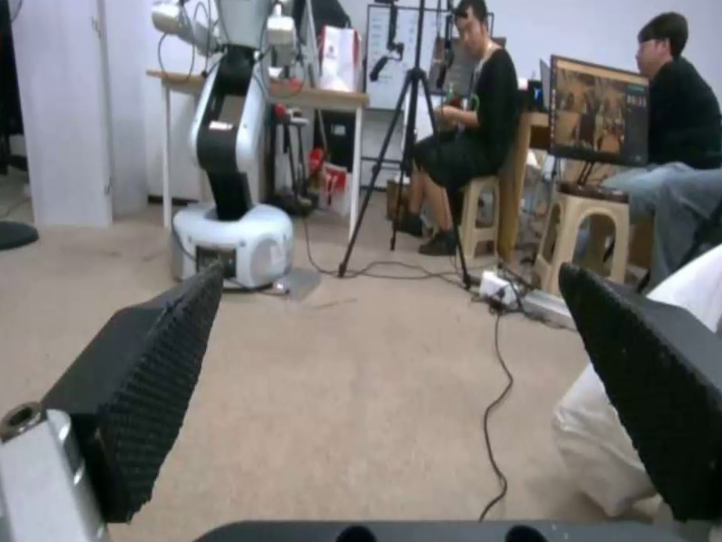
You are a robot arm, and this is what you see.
What's the depth of pixel (262, 192) in this frame in cm? No need to be exact.
Answer: 257
Pixel (109, 250) and pixel (262, 192): distance in cm? No need to be exact.
Answer: 99
How much distance separates the camera from pixel (482, 182) in cm? No need to be exact.
Answer: 229
Let me check the distance from pixel (691, 154) to pixel (177, 529). I need it in cm. No need to be exact.
Answer: 256
Check which of pixel (567, 347) and pixel (109, 250) is farther from the camera.
Answer: pixel (109, 250)
Calculate the distance from pixel (567, 347) to pixel (190, 26). I need it in cm. No need to be exact.
Answer: 178
Which is closest to the camera between pixel (691, 154) and pixel (190, 26)?
Answer: pixel (190, 26)
